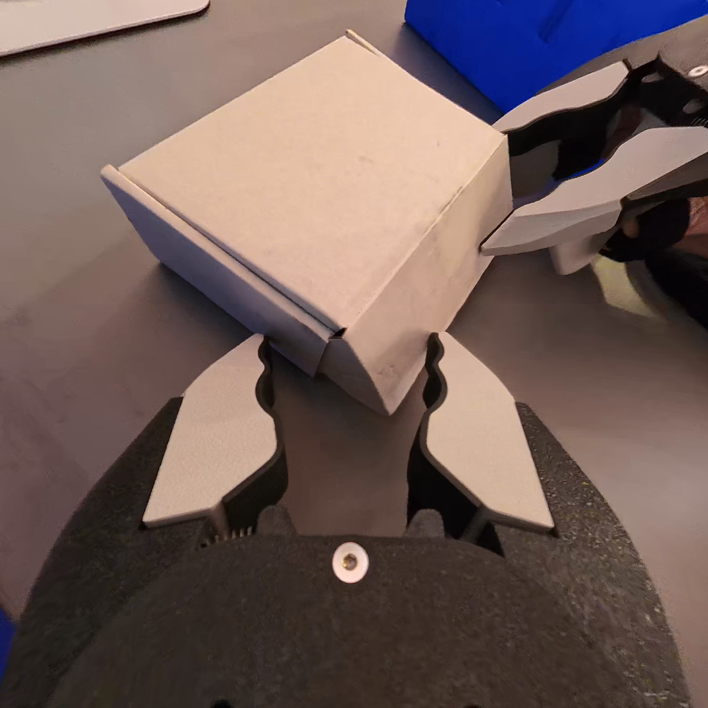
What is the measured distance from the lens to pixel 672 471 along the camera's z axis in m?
0.180

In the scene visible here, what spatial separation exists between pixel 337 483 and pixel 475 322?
125 mm

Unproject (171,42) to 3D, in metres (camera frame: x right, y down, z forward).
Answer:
(-0.128, -0.219, 0.209)

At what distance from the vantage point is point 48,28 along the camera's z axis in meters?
0.185

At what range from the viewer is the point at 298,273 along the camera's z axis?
0.345 feet

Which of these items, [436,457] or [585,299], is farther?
[585,299]

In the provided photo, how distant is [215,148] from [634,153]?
180 mm

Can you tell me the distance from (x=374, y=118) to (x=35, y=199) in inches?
6.94

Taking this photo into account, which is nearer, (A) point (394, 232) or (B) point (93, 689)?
(B) point (93, 689)

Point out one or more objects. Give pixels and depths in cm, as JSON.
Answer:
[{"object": "blue bin", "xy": [535, 45], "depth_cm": 22.2}, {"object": "shut white mailer box", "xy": [306, 198], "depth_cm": 11.7}]

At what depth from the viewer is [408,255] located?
0.115m

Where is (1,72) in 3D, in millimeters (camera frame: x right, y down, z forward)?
(-204, -163, 172)

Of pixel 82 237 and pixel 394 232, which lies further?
pixel 82 237

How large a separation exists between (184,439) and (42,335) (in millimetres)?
117

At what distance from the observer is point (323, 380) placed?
0.154 m

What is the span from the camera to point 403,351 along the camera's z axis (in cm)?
13.3

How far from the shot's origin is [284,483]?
7.9cm

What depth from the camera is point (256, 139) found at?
125mm
